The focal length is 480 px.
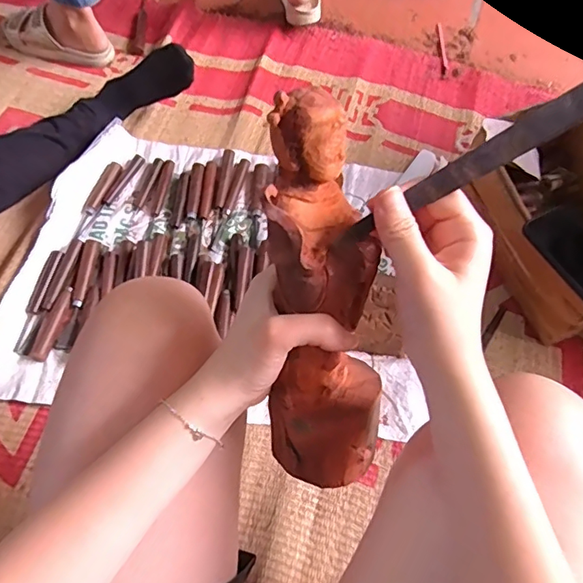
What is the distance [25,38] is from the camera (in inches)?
37.09

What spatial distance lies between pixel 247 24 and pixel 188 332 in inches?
35.90

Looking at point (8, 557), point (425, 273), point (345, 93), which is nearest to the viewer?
point (425, 273)

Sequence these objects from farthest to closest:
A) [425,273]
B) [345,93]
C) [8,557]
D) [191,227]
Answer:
[345,93] → [191,227] → [8,557] → [425,273]

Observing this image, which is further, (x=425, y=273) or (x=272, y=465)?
(x=272, y=465)

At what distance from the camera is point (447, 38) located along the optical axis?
41.15 inches

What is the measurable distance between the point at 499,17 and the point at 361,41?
0.319 metres

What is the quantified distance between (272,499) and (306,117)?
0.518 m

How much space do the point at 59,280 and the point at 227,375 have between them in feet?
1.774

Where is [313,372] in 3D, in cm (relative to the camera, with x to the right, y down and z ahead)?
(1.5, 5.6, 33.5)

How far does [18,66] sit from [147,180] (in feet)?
1.362

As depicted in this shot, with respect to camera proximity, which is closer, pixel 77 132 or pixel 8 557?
pixel 8 557

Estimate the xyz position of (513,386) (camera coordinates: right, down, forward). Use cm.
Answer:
(16.1, 6.9, 35.2)

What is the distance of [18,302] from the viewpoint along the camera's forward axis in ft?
2.347

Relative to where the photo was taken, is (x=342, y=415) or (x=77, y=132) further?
(x=77, y=132)

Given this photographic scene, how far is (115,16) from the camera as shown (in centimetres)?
102.4

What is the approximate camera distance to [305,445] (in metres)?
0.337

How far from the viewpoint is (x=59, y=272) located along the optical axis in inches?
29.20

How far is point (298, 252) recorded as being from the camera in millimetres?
276

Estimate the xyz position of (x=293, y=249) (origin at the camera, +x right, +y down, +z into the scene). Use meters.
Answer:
(0.001, -0.024, 0.278)

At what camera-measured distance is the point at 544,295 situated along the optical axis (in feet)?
2.258

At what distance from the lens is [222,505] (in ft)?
1.276

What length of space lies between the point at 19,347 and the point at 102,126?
38.4cm
